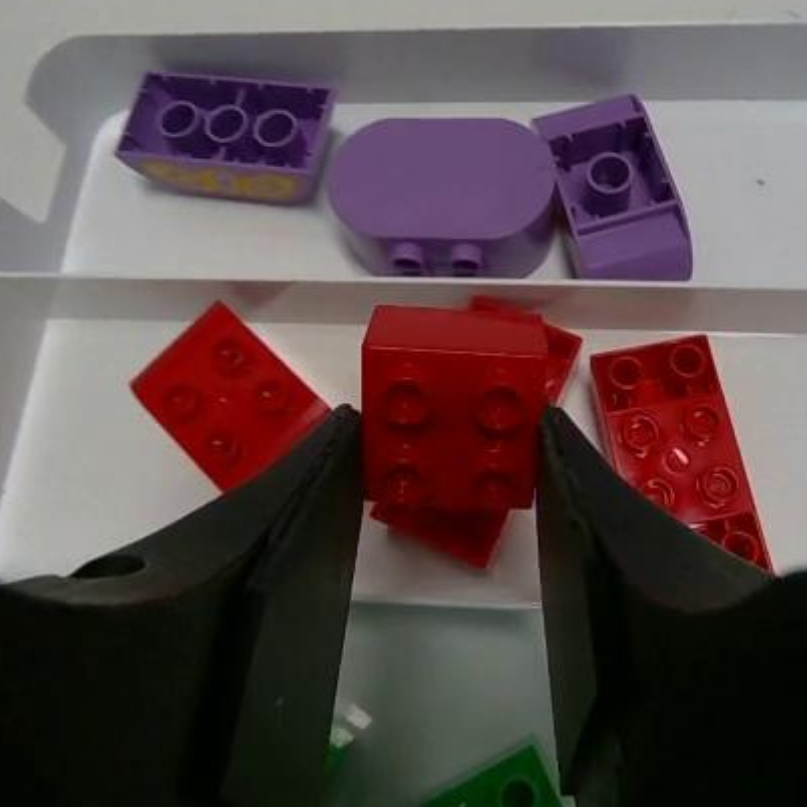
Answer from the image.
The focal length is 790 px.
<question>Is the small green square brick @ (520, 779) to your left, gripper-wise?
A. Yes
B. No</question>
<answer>B</answer>
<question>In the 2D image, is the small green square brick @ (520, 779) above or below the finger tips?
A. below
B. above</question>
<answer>A</answer>
